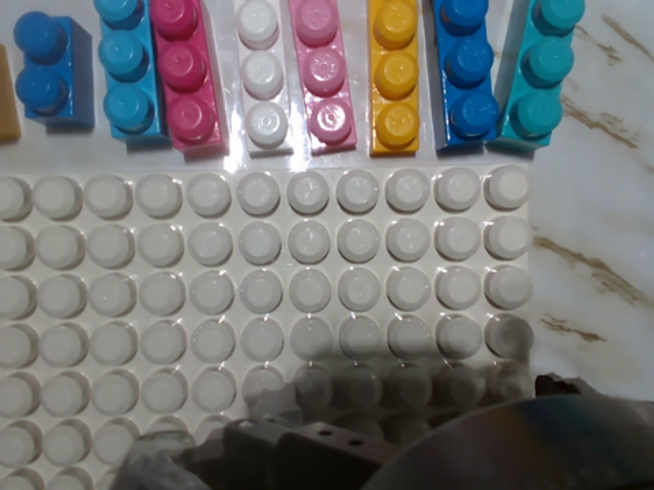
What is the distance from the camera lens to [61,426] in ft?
1.280

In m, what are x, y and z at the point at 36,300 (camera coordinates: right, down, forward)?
(-0.186, 0.035, 0.390)

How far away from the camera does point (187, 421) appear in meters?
0.397

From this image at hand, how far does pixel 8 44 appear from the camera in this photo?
0.412m

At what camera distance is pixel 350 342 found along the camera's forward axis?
0.399 meters

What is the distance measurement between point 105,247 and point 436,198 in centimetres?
21.2

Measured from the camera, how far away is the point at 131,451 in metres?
0.395

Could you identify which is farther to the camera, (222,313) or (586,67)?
(586,67)

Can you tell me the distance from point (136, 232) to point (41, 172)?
87mm

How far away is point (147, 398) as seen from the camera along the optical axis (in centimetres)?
39.3

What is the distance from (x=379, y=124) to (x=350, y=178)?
40 mm

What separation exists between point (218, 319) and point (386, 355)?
0.366 feet

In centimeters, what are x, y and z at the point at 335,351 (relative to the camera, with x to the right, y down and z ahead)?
(0.6, 7.0, 40.0)

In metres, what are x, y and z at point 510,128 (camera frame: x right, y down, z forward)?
(0.114, -0.073, 0.390)

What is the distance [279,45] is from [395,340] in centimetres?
20.7

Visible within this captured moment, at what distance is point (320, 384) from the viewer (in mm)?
393

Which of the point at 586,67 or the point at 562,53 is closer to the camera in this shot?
the point at 562,53

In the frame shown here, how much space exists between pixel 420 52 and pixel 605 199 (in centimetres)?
16.2

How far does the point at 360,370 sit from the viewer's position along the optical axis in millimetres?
396

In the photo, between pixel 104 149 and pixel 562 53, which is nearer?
pixel 562 53

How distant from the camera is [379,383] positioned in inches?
15.54
